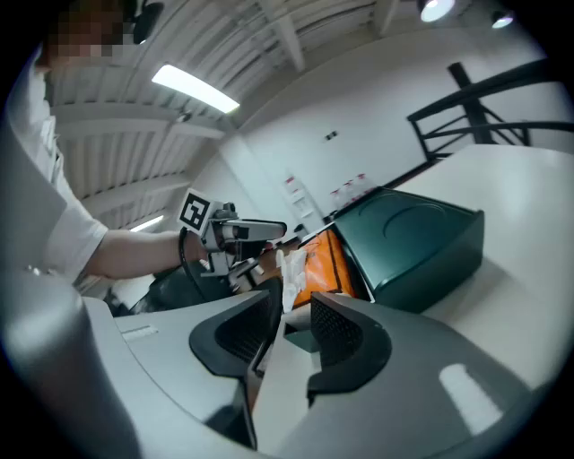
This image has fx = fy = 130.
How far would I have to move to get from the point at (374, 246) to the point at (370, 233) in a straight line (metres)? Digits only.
0.03
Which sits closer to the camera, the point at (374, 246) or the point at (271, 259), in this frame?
point at (374, 246)
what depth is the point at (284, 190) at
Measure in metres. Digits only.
2.45
